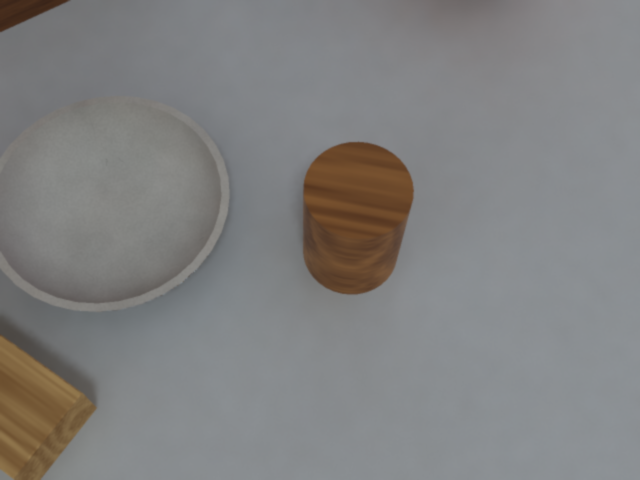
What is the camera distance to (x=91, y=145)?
1.042 ft

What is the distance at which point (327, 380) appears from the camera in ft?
0.945

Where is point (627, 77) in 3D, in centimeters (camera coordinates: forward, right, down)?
(34.8, 13.3, -7.0)

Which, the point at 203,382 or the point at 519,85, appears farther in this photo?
the point at 519,85

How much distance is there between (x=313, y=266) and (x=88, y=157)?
0.331 ft

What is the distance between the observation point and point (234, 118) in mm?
335

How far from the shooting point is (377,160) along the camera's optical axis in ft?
0.888

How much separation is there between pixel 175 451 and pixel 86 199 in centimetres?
10.4

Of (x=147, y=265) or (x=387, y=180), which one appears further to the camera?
(x=147, y=265)

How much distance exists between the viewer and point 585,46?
1.163 feet

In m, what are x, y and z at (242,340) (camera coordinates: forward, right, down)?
(0.294, -0.028, 0.037)

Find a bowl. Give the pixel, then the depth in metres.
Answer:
(109,203), 0.312 metres

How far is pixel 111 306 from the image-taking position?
27.5 cm

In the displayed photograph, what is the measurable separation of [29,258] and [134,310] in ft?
0.139

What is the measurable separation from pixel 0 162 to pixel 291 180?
110mm

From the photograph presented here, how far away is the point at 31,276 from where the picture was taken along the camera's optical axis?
286 mm

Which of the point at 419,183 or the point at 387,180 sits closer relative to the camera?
the point at 387,180

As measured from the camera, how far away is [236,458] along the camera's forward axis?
276mm
